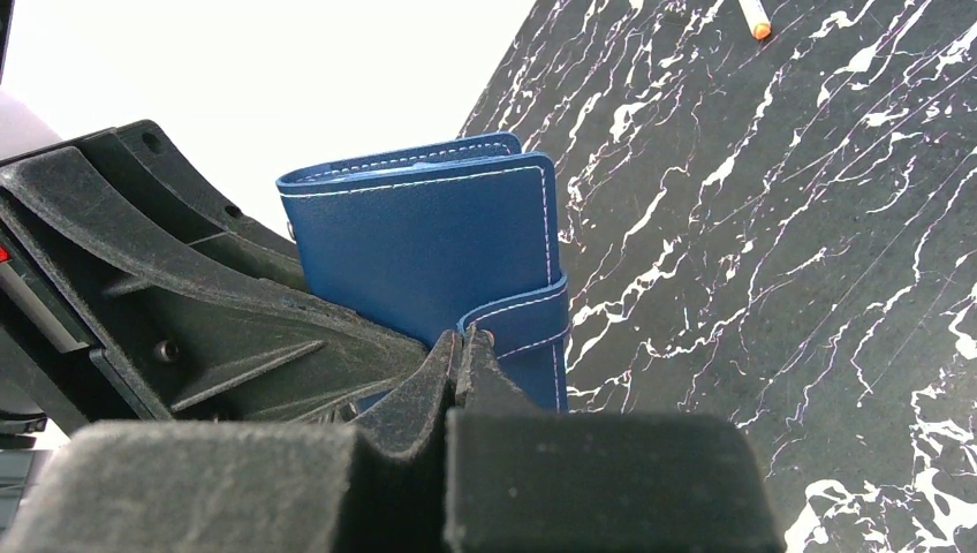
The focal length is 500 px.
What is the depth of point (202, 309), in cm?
14.7
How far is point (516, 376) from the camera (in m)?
0.17
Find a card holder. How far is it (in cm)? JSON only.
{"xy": [425, 221], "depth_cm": 14.2}
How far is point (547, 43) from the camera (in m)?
0.60
